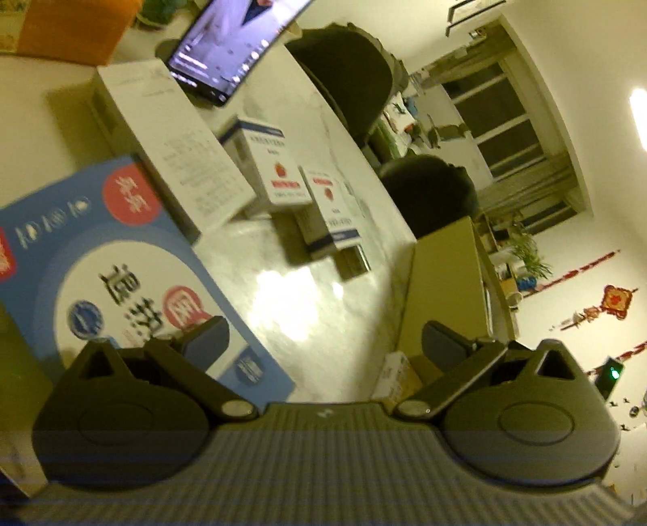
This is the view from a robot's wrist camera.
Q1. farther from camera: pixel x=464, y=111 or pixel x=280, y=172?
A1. pixel x=464, y=111

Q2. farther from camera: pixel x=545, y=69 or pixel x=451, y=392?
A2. pixel x=545, y=69

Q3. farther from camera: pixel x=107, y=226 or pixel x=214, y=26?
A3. pixel x=214, y=26

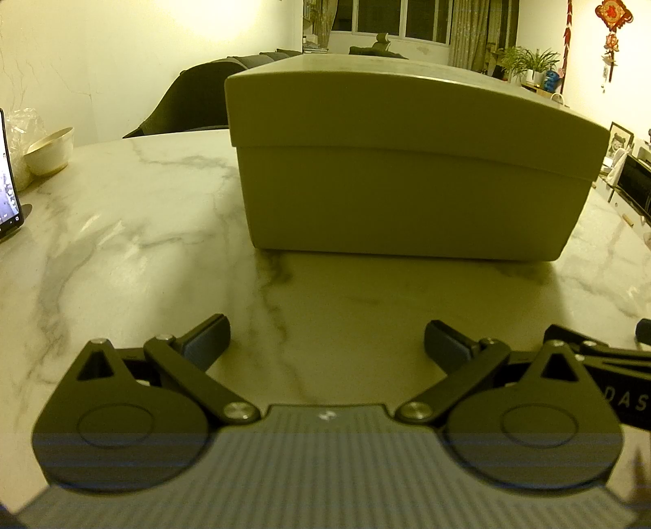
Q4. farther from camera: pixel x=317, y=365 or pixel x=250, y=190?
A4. pixel x=250, y=190

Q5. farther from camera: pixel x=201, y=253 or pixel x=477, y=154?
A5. pixel x=201, y=253

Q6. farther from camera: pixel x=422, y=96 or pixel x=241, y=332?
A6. pixel x=241, y=332

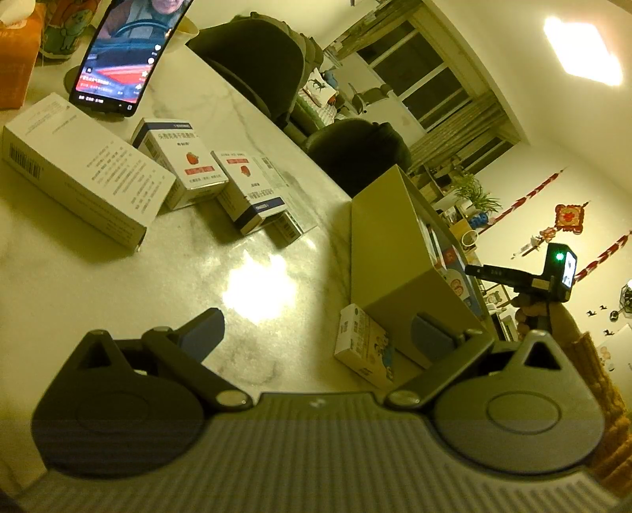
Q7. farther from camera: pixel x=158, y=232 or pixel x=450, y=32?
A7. pixel x=450, y=32

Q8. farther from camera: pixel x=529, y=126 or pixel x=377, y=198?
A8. pixel x=529, y=126

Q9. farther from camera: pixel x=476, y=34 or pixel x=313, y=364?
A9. pixel x=476, y=34

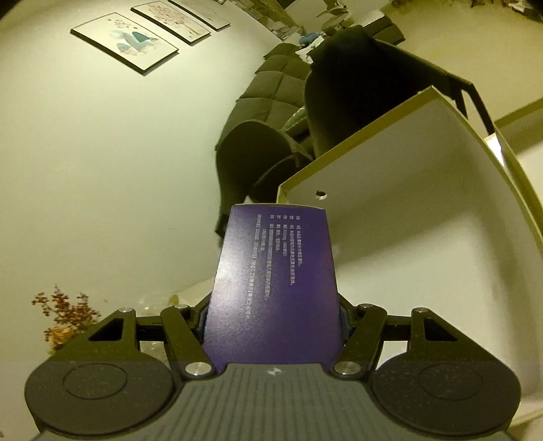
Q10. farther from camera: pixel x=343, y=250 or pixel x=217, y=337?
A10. pixel x=343, y=250

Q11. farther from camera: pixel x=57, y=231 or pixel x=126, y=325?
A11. pixel x=57, y=231

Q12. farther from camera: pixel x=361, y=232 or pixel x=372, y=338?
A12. pixel x=361, y=232

